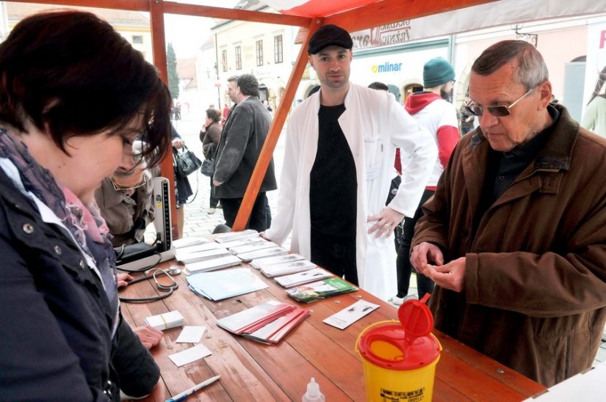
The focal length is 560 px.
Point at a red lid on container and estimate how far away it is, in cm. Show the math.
Pixel: (402, 340)
Edges: (364, 358), (433, 323)
Size in the image = sqrt((433 - 364)**2 + (358 - 323)**2) = 77 px
Actual size ~ 15.0 cm
Depth = focal length * actual size / size in the image = 560 * 15.0 / 77 = 109.1 cm
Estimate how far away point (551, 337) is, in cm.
137.7
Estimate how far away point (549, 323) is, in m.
1.376
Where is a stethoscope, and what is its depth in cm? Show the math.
Pixel: (158, 284)
Edges: (120, 301), (180, 273)
Size in the image = sqrt((180 - 120)**2 + (301 - 273)**2) = 66 px
Actual size ~ 21.4 cm
Depth = focal length * actual size / size in the image = 560 * 21.4 / 66 = 181.6 cm
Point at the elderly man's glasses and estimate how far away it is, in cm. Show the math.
Pixel: (495, 108)
Edges: (469, 112), (535, 87)
Size in the image = sqrt((535 - 469)**2 + (112 - 87)**2) = 71 px
Actual size ~ 17.9 cm
Depth = focal length * actual size / size in the image = 560 * 17.9 / 71 = 141.2 cm
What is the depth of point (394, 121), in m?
2.228
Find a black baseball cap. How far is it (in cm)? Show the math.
Pixel: (329, 39)
Edges: (309, 42), (350, 35)
Size in the image = sqrt((350 - 309)**2 + (42 - 35)**2) = 42 px
Actual size ~ 16.0 cm
Depth = focal length * actual size / size in the image = 560 * 16.0 / 42 = 213.3 cm
